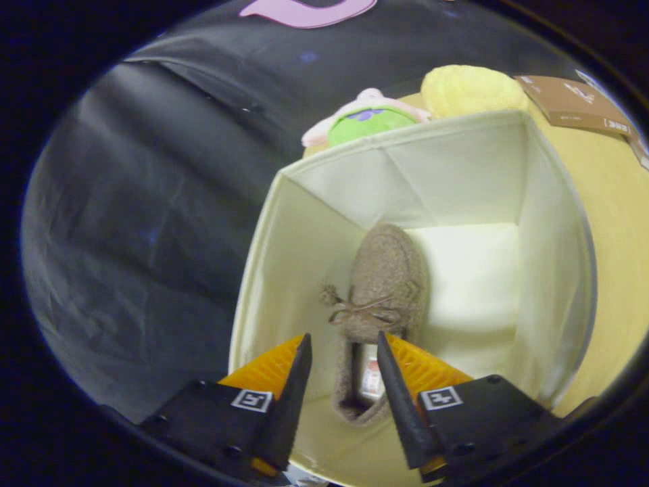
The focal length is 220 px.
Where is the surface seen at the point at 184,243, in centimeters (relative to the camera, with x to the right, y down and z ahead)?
(-37.8, -0.3, 51.3)

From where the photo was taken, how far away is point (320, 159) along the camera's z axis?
0.529ft

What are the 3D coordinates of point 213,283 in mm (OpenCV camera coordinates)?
(-316, 124, 561)

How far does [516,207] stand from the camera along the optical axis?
146 millimetres

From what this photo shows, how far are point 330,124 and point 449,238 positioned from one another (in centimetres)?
25.3

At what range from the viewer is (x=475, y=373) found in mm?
159

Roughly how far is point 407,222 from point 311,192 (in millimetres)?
112

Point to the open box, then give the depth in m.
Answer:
[311,230], 0.204 m

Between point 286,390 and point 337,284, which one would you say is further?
point 337,284

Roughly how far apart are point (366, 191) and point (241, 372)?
181 mm

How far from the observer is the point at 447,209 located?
0.188 metres

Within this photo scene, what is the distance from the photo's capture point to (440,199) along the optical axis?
0.571 ft

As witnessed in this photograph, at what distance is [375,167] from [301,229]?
0.285ft

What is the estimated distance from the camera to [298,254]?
0.622ft

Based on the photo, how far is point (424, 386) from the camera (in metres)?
0.069

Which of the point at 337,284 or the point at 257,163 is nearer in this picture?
the point at 337,284

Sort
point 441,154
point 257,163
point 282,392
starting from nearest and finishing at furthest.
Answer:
point 282,392, point 441,154, point 257,163

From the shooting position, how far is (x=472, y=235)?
20.3 cm
